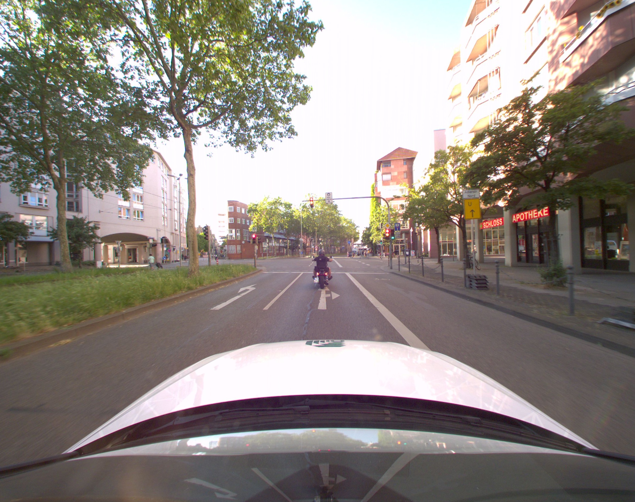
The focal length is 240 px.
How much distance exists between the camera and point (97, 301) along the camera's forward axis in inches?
235

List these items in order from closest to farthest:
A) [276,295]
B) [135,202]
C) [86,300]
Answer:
[86,300], [276,295], [135,202]

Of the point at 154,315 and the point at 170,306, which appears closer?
the point at 154,315

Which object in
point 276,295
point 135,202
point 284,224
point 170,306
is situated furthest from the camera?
point 284,224

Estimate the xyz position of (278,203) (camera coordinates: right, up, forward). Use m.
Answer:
(-11.84, 12.35, 64.85)

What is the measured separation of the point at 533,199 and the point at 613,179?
174cm

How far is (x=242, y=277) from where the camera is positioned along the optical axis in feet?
43.7

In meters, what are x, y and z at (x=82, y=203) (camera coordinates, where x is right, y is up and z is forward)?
(-32.59, 6.23, 32.29)

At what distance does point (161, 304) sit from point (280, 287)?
440cm

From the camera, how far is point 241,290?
935cm

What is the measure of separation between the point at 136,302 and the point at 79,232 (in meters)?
31.1

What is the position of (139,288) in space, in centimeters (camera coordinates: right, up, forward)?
(-558, -118, 725)

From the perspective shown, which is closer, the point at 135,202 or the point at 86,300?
the point at 86,300

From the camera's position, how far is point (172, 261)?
52.8m

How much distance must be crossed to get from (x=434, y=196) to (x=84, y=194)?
43521 mm

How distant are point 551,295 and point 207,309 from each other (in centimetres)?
945

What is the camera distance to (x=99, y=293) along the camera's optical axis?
6.24 metres

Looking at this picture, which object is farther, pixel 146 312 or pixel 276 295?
pixel 276 295

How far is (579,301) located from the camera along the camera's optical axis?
5.89 metres

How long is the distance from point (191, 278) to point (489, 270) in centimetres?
1592

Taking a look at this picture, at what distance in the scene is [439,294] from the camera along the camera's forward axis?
7.89m

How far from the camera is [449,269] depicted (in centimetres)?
1493

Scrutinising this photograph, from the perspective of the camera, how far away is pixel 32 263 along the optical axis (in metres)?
28.9
